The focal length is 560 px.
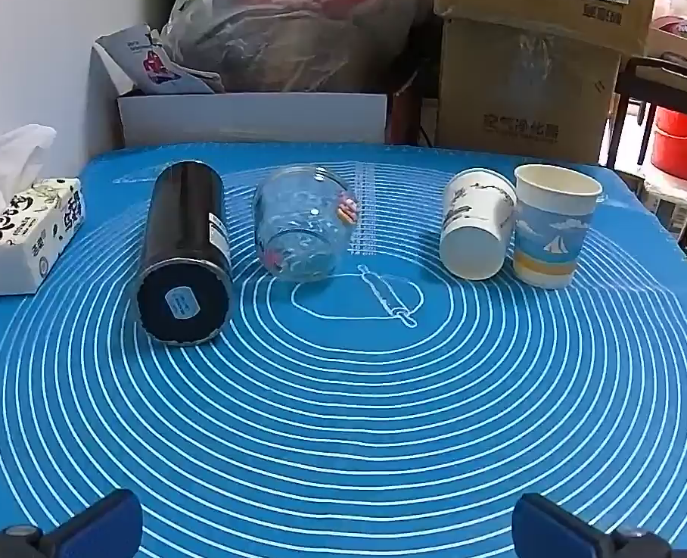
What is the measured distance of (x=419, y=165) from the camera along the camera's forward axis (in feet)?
2.157

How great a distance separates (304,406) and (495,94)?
1.858 feet

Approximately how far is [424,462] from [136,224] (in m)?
0.367

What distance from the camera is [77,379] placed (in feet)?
1.105

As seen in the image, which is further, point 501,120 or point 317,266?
point 501,120

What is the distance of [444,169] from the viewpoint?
64.7 centimetres

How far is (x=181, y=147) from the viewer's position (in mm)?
706

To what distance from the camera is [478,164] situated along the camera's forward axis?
667 millimetres

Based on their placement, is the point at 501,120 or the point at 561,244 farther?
the point at 501,120

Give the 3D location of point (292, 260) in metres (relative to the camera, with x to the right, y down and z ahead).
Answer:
(-0.037, -0.014, 0.412)

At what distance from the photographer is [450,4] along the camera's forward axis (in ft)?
1.958

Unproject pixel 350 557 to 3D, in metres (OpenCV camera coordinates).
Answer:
(0.004, 0.129, 0.239)

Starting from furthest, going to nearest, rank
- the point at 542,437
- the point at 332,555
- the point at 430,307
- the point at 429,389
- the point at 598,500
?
the point at 430,307
the point at 429,389
the point at 542,437
the point at 598,500
the point at 332,555

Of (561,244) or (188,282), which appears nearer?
(188,282)

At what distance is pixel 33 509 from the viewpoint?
0.818 feet

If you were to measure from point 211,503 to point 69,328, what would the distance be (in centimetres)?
19.8

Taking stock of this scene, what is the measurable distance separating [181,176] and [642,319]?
39.4cm

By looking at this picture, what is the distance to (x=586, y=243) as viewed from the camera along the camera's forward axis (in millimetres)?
513

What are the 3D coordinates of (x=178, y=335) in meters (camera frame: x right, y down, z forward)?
(-0.109, 0.035, 0.361)

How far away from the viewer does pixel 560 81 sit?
0.697 m

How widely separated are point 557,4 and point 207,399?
1.877 feet

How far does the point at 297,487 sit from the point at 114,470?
0.334 ft

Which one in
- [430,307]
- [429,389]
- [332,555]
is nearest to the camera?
[332,555]
